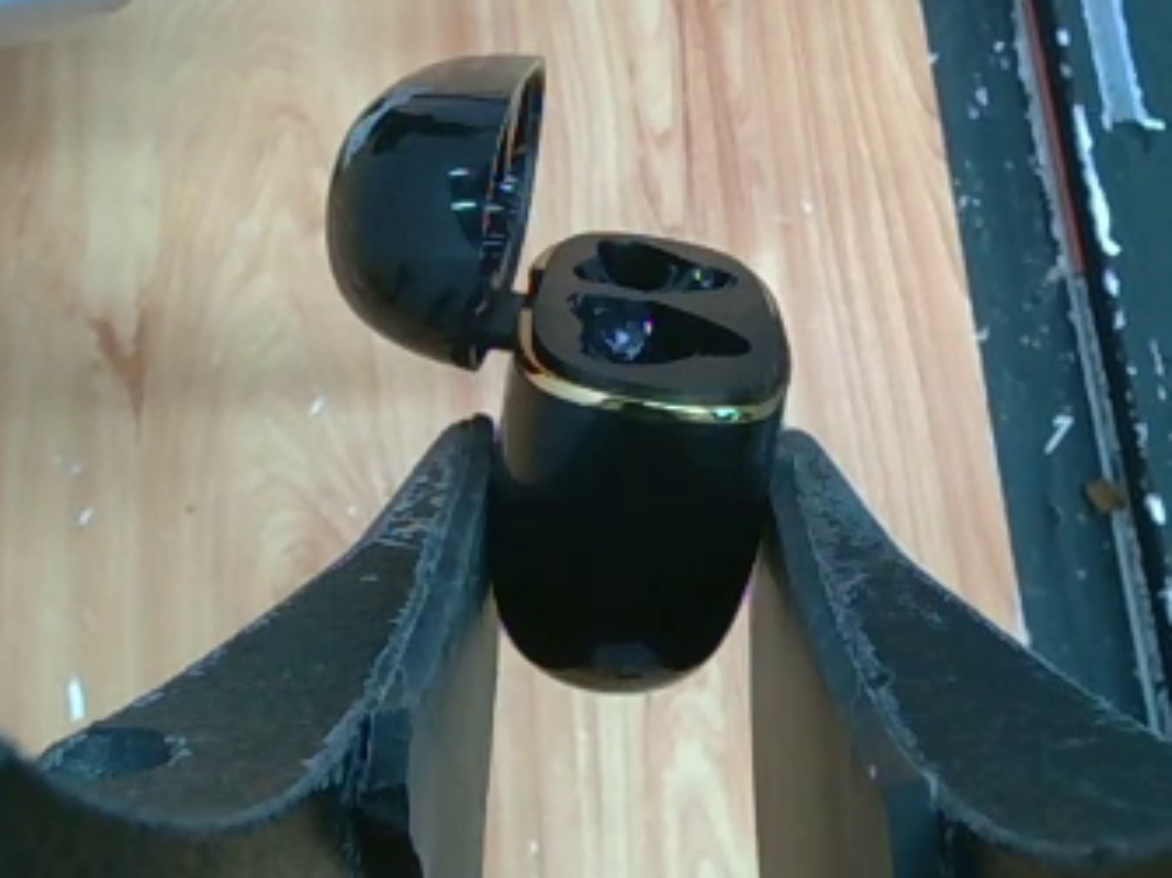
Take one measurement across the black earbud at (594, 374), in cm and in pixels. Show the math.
True size ≈ 5.2 cm
Edges: (445, 64), (722, 637)
Apparent size = sqrt((722 - 445)^2 + (637 - 64)^2) = 636 px
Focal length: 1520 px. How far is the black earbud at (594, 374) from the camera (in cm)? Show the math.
Distance = focal length * true size / apparent size = 1520 * 5.2 / 636 = 12.4 cm
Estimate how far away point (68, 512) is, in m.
0.325
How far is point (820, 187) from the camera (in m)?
0.383
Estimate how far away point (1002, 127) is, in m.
0.423
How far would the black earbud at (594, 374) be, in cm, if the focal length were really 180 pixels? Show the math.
Distance = focal length * true size / apparent size = 180 * 5.2 / 636 = 1.5 cm
